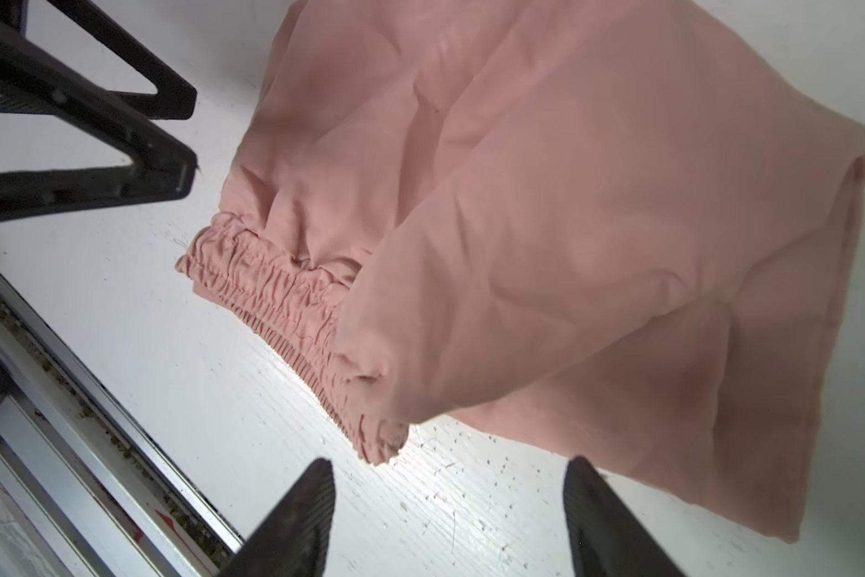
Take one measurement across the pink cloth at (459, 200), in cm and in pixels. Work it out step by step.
Real size ≈ 32.0 cm
Endpoints: (238, 152), (845, 284)
Size in pixels = √((845 − 238)² + (284 − 152)²) = 621 px
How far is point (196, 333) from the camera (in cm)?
24.6
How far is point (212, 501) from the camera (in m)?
0.231
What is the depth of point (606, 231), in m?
0.151
